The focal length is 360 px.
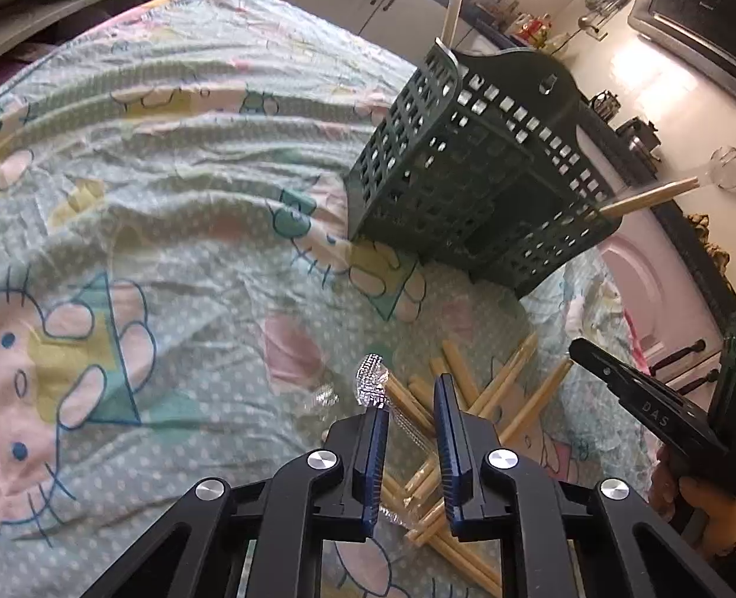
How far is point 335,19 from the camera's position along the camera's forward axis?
124.3cm

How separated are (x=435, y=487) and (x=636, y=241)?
2.188 ft

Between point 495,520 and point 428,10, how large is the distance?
1758 mm

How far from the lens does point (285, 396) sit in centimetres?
14.8

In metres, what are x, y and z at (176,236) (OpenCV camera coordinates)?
(-0.094, -0.030, 0.159)

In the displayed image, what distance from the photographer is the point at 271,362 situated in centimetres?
15.4

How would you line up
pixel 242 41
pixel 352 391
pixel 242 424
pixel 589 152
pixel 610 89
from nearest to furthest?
pixel 242 424 → pixel 352 391 → pixel 242 41 → pixel 589 152 → pixel 610 89

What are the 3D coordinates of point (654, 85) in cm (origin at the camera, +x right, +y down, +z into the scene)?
(116.5, -92.1, 97.3)

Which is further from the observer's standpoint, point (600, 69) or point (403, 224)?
point (600, 69)

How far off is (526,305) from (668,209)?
0.476 m

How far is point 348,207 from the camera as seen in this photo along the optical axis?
0.241m

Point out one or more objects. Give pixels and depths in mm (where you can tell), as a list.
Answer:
- dark green utensil basket (477, 187): 201 mm
- patterned tablecloth (128, 213): 148 mm
- microwave (714, 16)

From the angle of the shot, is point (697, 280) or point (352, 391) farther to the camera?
point (697, 280)

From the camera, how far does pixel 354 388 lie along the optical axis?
0.550ft

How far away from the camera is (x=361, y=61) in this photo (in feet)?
1.414

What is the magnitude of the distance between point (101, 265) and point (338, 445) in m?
0.131

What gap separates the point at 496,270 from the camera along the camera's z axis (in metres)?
0.276

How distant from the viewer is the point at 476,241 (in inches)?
9.86
